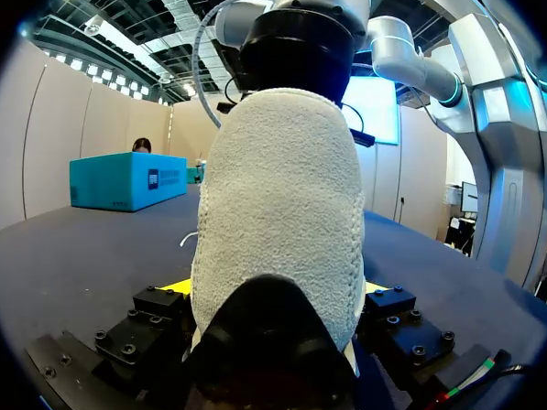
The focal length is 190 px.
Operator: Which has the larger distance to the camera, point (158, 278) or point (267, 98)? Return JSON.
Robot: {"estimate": "point (158, 278)"}
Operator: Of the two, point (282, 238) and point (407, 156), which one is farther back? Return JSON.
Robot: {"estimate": "point (407, 156)"}
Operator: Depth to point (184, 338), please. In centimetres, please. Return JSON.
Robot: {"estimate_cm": 7.2}
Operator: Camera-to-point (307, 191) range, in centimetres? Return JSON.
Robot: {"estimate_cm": 6.6}
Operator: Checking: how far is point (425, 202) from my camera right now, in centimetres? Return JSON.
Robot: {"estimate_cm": 202.7}
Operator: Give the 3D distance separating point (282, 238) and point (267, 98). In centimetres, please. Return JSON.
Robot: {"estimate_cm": 5.4}
